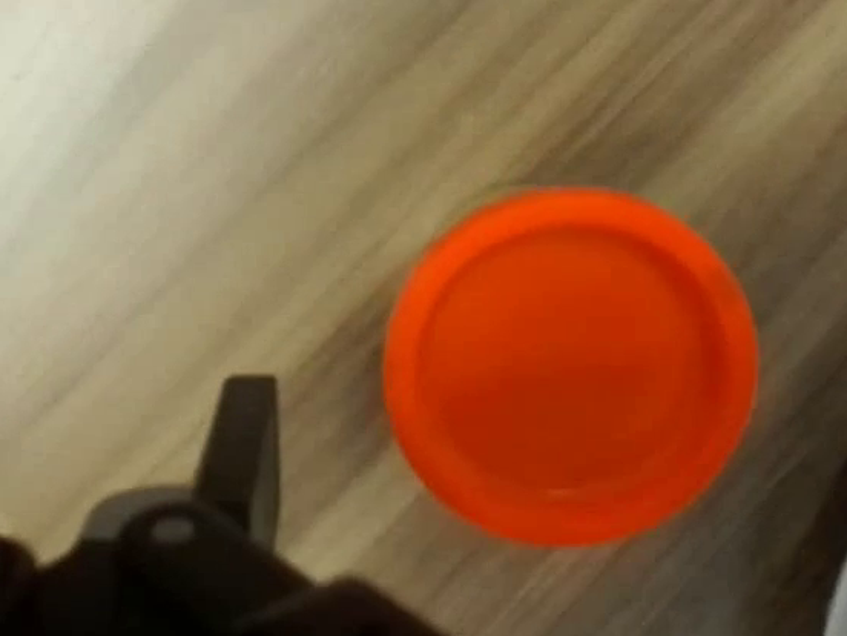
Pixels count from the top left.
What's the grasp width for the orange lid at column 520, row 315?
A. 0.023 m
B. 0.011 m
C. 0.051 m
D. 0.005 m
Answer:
C.
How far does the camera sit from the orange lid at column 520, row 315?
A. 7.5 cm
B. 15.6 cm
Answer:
B.
